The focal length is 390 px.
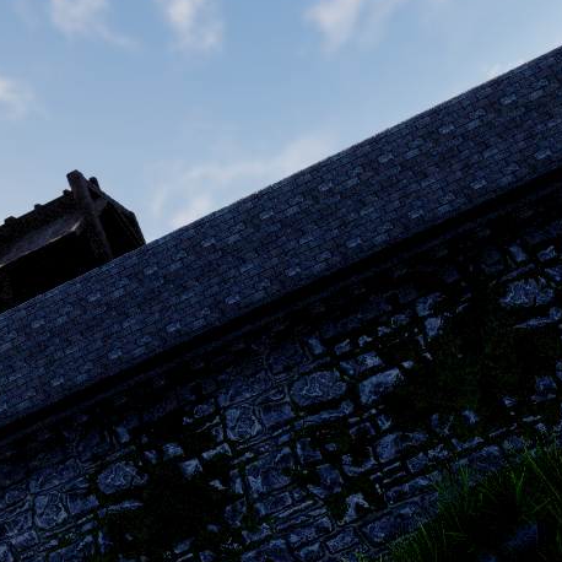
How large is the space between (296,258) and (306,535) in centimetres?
608

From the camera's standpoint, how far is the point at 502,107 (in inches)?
354

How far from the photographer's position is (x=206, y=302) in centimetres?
904

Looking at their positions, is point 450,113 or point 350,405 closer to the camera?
point 350,405

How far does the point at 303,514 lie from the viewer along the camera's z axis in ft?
26.6

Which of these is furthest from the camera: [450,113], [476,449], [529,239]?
[450,113]

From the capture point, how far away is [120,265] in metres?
9.59

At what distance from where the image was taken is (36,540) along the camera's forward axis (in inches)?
351

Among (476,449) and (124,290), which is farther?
(124,290)

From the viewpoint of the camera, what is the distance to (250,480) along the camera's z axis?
846cm

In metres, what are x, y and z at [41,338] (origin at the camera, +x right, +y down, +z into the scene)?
(-5.65, 1.39, 9.48)

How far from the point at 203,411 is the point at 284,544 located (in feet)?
11.1

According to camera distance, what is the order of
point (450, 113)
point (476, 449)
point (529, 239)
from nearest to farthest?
point (476, 449) → point (529, 239) → point (450, 113)

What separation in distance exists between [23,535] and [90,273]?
6331 mm

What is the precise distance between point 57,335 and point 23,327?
0.90 m

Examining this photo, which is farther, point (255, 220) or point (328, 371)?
point (255, 220)

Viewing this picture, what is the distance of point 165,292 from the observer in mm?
9253

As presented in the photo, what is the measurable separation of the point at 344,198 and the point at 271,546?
789 centimetres

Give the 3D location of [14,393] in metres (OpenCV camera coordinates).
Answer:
(-6.21, 2.65, 9.28)

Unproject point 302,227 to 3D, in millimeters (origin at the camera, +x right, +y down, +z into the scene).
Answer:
(502, -1182, 9090)

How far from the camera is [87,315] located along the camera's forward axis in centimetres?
943

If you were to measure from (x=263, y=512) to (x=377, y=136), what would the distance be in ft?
29.1

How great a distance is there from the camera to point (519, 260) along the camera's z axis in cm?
864
